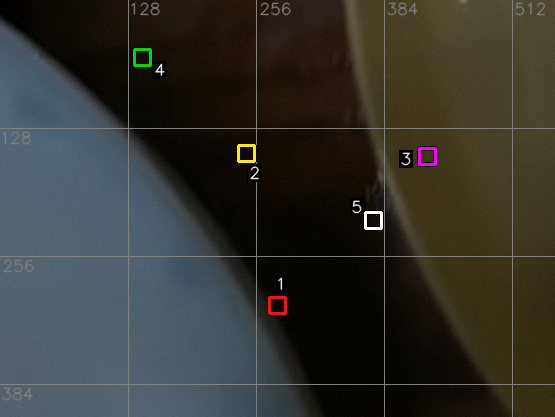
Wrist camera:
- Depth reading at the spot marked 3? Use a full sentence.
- The spot marked 3 appears at a camera distance of 0.125 m.
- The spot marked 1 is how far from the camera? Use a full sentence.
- The depth of the spot marked 1 is 0.139 m.
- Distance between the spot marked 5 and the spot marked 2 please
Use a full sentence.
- distance from the spot marked 5 to the spot marked 2 is roughly 0.022 m
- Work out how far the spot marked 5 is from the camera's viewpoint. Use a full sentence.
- From the lens, the spot marked 5 is about 0.134 m away.
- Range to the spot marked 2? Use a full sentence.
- Judging by eye, the spot marked 2 is 0.138 m from the camera.
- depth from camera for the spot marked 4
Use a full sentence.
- The z-distance from the camera to the spot marked 4 is 0.142 m.
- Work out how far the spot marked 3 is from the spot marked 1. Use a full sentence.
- From the spot marked 3 to the spot marked 1 it is 0.033 m.
